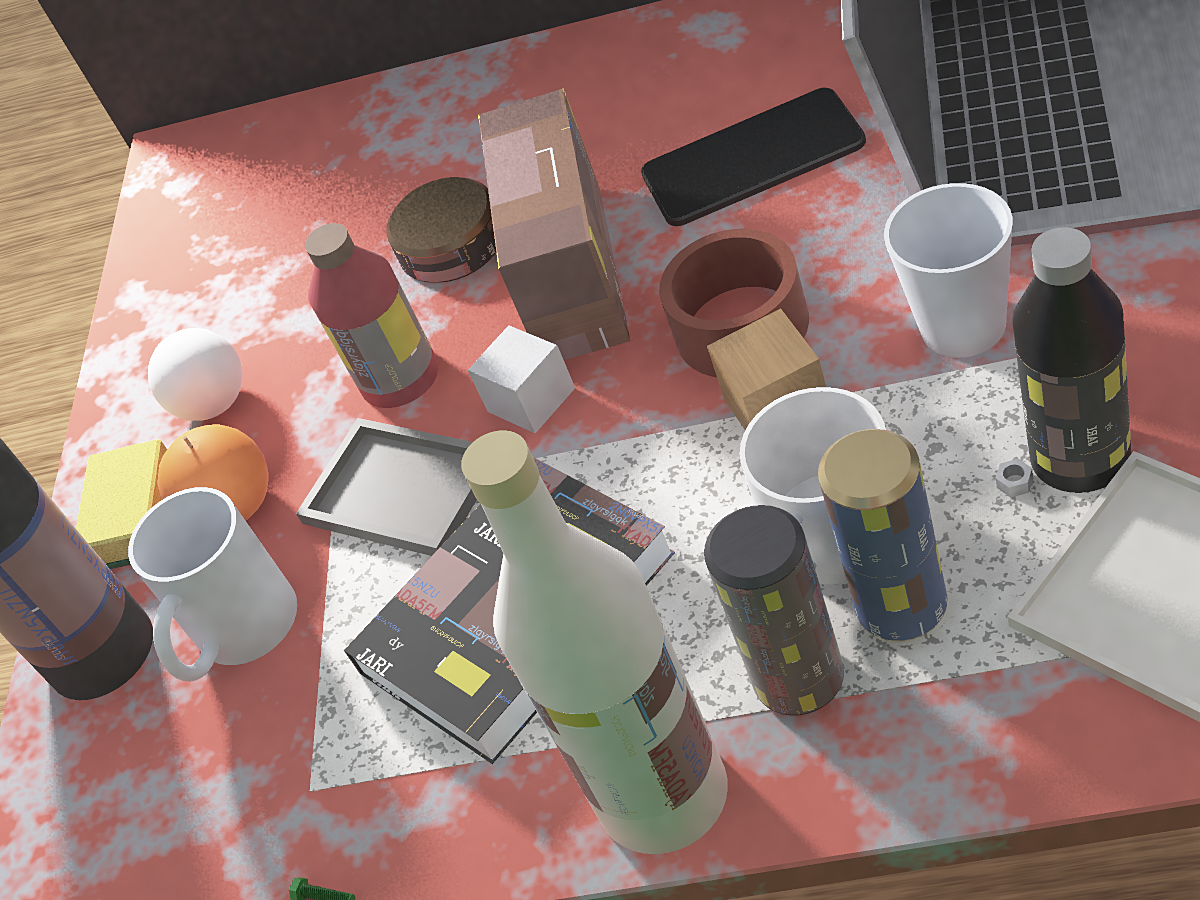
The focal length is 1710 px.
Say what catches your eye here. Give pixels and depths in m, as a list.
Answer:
- can (443, 230): 1.261 m
- bottle (1072, 367): 0.924 m

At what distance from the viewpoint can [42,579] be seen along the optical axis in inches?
40.56

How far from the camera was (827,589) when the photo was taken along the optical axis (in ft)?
3.317

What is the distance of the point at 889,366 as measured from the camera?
110.9cm

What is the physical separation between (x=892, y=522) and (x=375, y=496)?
403 millimetres

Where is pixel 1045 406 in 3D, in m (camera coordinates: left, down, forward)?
(-0.249, -0.024, 0.957)

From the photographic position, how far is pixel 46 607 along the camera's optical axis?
3.420 feet

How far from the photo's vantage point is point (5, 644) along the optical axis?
2.116m

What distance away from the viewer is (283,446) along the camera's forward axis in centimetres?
121.3

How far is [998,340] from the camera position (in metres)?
1.096

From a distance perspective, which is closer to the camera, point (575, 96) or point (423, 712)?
point (423, 712)

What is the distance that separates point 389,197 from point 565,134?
223 millimetres

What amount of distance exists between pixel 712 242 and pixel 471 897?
0.465m

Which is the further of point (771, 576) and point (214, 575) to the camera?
point (214, 575)

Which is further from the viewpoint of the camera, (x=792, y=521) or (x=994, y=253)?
(x=994, y=253)

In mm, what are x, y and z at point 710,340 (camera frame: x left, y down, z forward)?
(-72, -71, 1114)

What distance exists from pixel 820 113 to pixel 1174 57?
0.251 metres

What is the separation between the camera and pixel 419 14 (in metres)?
1.432
